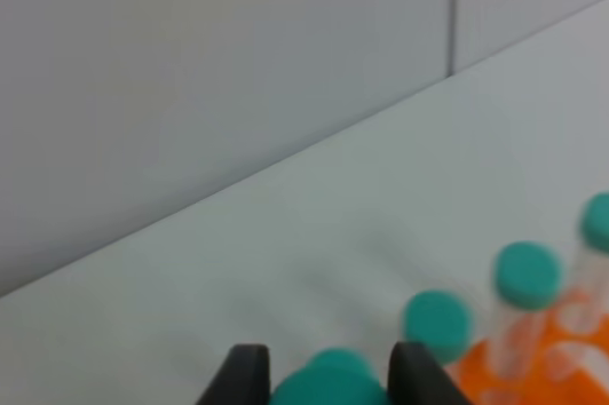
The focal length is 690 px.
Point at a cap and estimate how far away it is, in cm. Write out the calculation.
Position in the image: (528, 270)
Edge pixels: (528, 241), (528, 309)
Size in the image = 309 − 241 = 68 px
Actual size ≈ 2.3 cm
Depth = focal length × actual size ÷ size in the image = 690 × 2.3 ÷ 68 = 23.3 cm
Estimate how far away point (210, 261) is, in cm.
37.9
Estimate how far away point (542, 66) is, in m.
0.48
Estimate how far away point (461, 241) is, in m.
0.37
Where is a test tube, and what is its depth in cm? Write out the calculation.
Position in the image: (436, 318)
Edge pixels: (409, 300), (468, 347)
Size in the image = √((468 − 409)² + (347 − 300)²) = 75 px
Actual size ≈ 2.3 cm
Depth = focal length × actual size ÷ size in the image = 690 × 2.3 ÷ 75 = 21.2 cm
